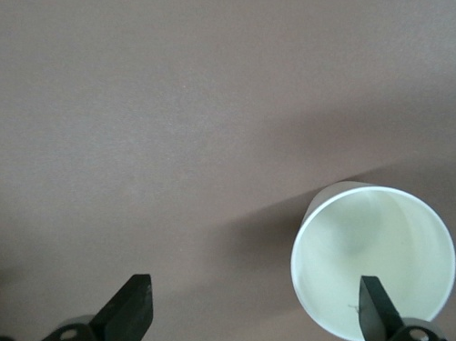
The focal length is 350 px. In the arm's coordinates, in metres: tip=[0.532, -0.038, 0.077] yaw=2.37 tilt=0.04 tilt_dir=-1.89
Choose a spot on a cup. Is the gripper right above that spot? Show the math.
Cup: pixel (360, 228)
Going straight down, the gripper lands at: (265, 243)
Offset right in the image ≈ 0.067 m
Offset up in the image ≈ 0.010 m
Image right, in the arm's axes = (cos(yaw), sin(yaw)) = (cos(2.37), sin(2.37)) = (-0.717, 0.697)
Image up, in the arm's axes = (-sin(yaw), cos(yaw)) = (-0.697, -0.717)
Move = offset right · image right + offset up · image up = 0.067 · (-0.717, 0.697) + 0.010 · (-0.697, -0.717) = (-0.055, 0.040) m
Goal = tip + move = (0.532, -0.038) + (-0.055, 0.040) = (0.477, 0.002) m
Length of the move = √((-0.055)² + 0.040²) = 0.068 m
Lined up (within 0.02 m)? 0.068 ≥ 0.02, so no
